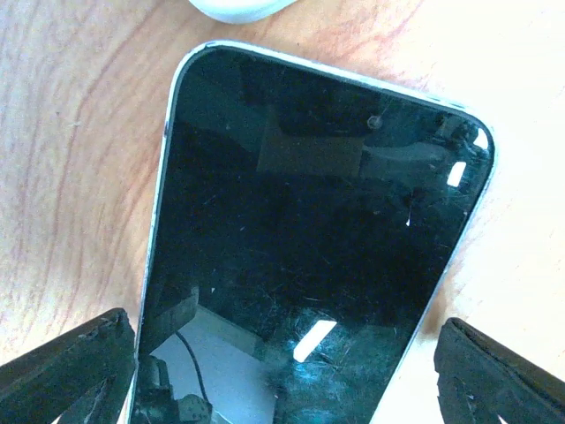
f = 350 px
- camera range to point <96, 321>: 8.2 cm.
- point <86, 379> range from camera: 7.5 cm.
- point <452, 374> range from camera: 8.8 cm.
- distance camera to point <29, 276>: 9.9 cm.
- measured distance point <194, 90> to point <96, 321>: 5.9 cm.
